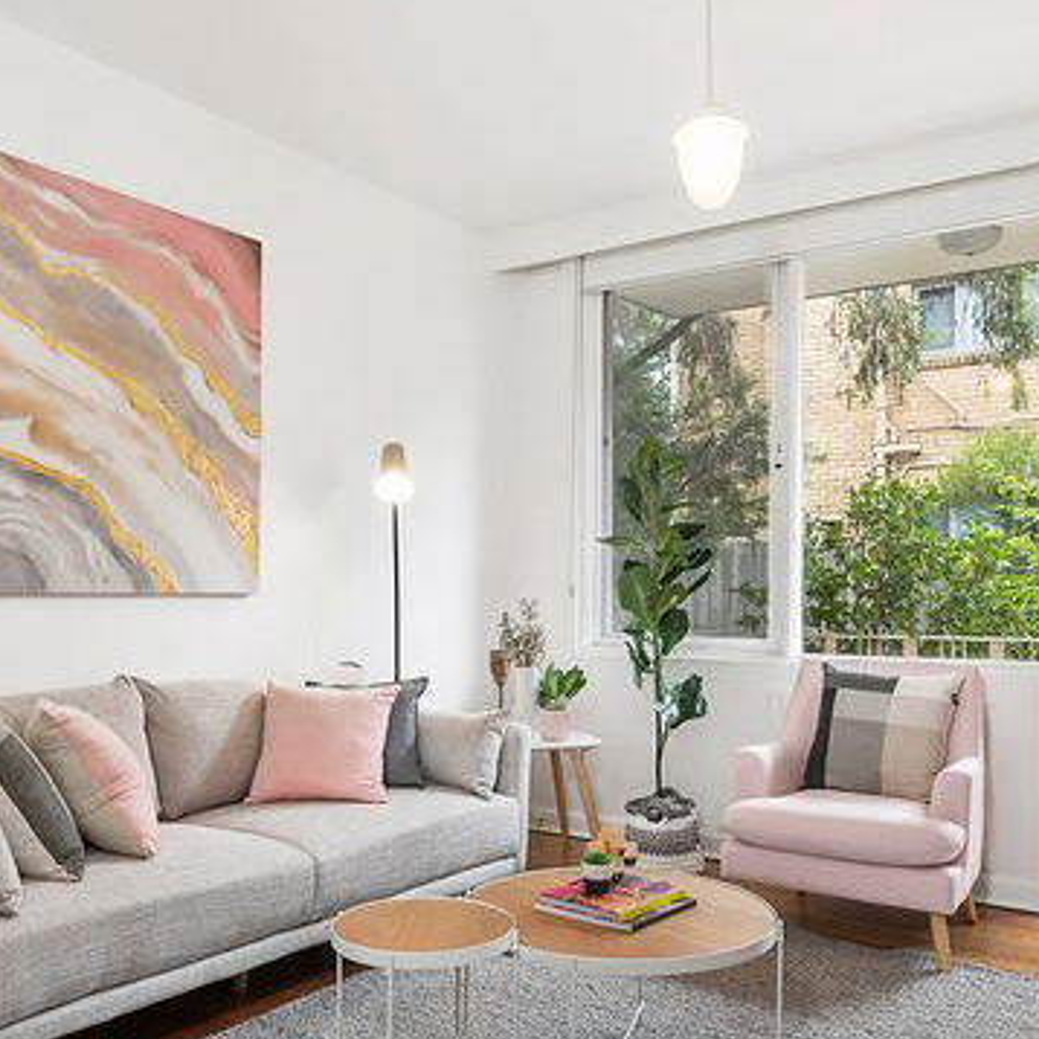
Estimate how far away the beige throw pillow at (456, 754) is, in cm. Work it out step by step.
Endpoints: (417, 743), (504, 743)
Real size ≈ 29.7 cm
Size in the image = 504 − 417 = 87 px
Focal length ≈ 1140 px
Depth = focal length × real size ÷ size in the image = 1140 × 29.7 ÷ 87 = 389.2 cm
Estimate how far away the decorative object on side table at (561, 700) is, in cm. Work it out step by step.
Endpoints: (558, 664), (558, 737)
Real size ≈ 31.1 cm
Size in the image = 737 − 664 = 73 px
Depth = focal length × real size ÷ size in the image = 1140 × 31.1 ÷ 73 = 485.7 cm
